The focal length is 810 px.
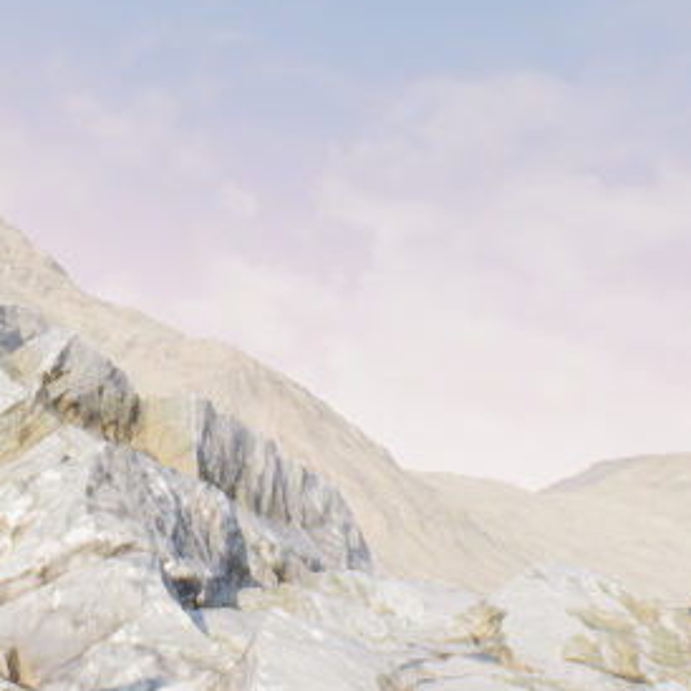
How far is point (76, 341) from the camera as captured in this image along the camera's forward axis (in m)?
33.8

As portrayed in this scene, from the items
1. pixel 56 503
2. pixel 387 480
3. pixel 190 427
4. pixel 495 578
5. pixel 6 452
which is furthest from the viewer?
pixel 387 480

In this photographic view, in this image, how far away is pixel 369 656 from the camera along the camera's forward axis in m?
18.4

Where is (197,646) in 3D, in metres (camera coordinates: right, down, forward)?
(-3.33, 6.17, 18.20)

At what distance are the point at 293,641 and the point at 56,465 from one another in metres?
11.1

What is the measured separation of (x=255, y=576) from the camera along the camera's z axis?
99.9 ft

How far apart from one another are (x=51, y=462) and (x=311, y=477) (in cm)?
1833

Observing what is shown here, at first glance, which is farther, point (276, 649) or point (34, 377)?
point (34, 377)

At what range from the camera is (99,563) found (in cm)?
2062

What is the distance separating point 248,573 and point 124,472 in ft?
22.0

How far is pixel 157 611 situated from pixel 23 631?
3.52 metres

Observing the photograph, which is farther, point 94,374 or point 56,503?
point 94,374

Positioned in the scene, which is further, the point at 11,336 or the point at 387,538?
the point at 387,538

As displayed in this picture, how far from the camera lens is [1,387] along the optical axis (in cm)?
3174

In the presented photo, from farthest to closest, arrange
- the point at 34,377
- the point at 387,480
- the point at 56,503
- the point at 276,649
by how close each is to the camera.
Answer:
the point at 387,480 > the point at 34,377 > the point at 56,503 > the point at 276,649

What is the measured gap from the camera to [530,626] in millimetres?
22401

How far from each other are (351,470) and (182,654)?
64313 mm

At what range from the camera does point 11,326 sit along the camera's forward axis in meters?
48.6

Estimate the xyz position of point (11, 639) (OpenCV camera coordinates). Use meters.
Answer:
(-8.01, 6.85, 19.38)

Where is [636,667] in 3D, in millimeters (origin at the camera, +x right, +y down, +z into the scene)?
(5488, 6214, 19836)

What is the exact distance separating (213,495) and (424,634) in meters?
9.31

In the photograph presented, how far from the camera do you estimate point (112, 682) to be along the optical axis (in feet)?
56.0

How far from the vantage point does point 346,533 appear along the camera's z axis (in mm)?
43853
